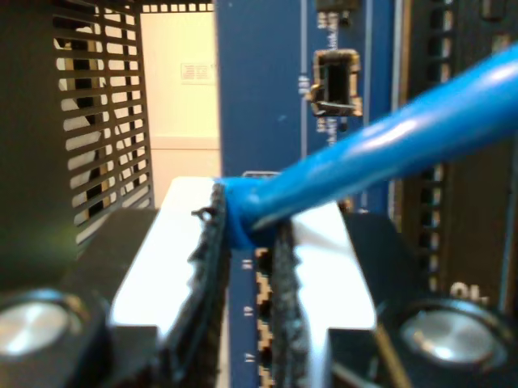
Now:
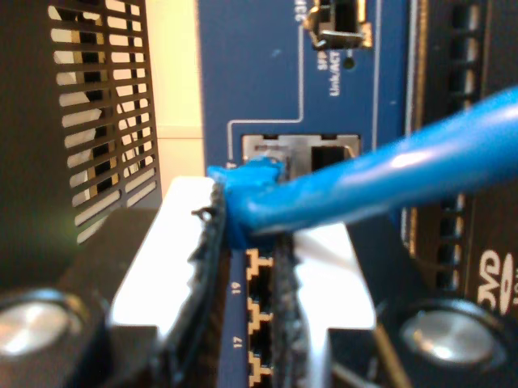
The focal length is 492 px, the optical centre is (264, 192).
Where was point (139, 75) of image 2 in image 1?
[135, 97]
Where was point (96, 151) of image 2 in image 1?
[94, 173]
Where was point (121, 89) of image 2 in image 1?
[119, 112]
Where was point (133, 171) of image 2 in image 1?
[128, 190]
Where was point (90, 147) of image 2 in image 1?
[89, 168]
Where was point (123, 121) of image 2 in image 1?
[120, 142]
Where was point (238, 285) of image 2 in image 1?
[250, 309]
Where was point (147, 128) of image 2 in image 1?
[142, 148]
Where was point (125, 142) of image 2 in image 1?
[122, 162]
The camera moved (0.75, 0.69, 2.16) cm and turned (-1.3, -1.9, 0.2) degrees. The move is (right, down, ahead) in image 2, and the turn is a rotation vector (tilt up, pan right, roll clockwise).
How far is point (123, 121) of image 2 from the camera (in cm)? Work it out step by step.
In image 1: (120, 142)
Lens distortion: small
Without the rotation = (120, 142) rotated by (1.3, 1.9, -0.2) degrees = (137, 132)
Disparity in x = 137 - 123 = 14 px
Pixels from centre = 137 - 264 = -127 px
Depth = (focal length · move right - pixels from centre · move ahead) / disparity = (492 · 0.75 - (-127) · 2.16) / 14 = (369 - (-274.32)) / 14 = 643.32 / 14 = 46.0 cm
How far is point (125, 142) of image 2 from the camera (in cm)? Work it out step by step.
In image 1: (122, 162)
Lens distortion: small
Without the rotation = (122, 162) rotated by (1.3, 1.9, -0.2) degrees = (139, 152)
Disparity in x = 139 - 125 = 14 px
Pixels from centre = 139 - 264 = -125 px
Depth = (focal length · move right - pixels from centre · move ahead) / disparity = (492 · 0.75 - (-125) · 2.16) / 14 = (369 - (-270)) / 14 = 639 / 14 = 45.6 cm
